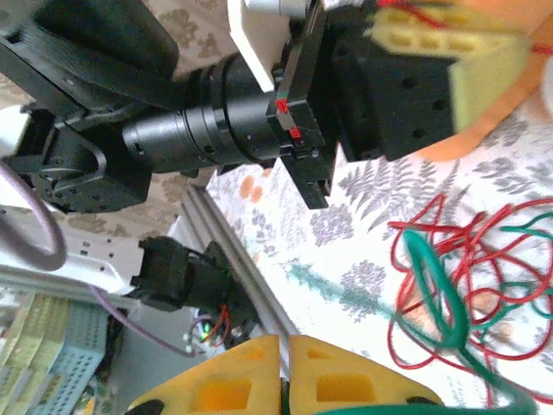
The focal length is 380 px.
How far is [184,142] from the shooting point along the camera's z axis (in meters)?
0.205

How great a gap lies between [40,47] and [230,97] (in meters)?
0.080

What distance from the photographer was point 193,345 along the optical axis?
0.583 meters

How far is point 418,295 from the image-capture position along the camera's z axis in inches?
12.74

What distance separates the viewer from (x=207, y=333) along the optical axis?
1.800 feet

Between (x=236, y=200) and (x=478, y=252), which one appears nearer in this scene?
(x=478, y=252)

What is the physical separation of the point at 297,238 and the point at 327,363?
1.326 feet

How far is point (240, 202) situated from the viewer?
2.047 feet

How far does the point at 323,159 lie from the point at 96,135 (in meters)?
0.132

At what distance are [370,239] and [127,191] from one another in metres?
0.244

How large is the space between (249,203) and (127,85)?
0.431 meters

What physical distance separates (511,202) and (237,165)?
0.697 ft

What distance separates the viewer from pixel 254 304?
494 millimetres

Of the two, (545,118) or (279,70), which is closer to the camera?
(279,70)

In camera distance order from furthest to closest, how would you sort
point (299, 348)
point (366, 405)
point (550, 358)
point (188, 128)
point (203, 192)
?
point (203, 192) > point (550, 358) > point (188, 128) > point (299, 348) > point (366, 405)

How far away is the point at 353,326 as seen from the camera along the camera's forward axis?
14.48 inches

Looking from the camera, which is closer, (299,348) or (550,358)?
(299,348)

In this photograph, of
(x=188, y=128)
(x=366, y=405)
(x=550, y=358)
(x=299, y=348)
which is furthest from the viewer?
(x=550, y=358)

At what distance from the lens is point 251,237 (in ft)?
1.856

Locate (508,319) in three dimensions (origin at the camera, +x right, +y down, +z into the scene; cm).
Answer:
(16.3, 7.9, 26.3)

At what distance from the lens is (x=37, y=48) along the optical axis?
5.90 inches

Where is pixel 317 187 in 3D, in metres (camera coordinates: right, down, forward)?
(0.019, -0.009, 0.176)

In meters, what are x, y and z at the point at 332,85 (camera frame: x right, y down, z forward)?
(0.024, -0.053, 0.166)
